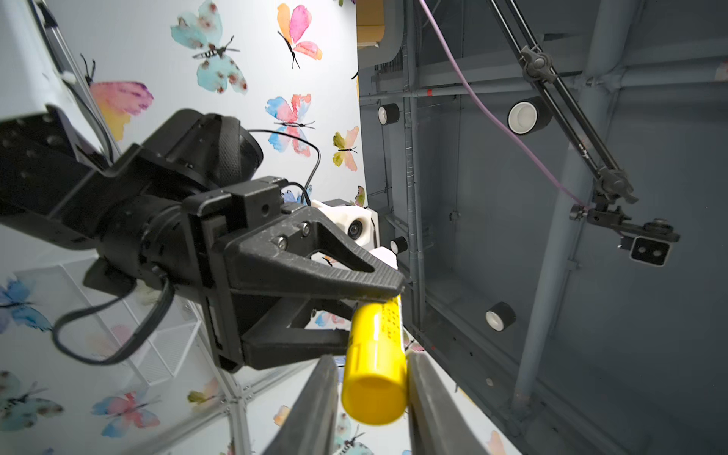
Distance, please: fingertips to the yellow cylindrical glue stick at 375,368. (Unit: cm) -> 1.0 cm
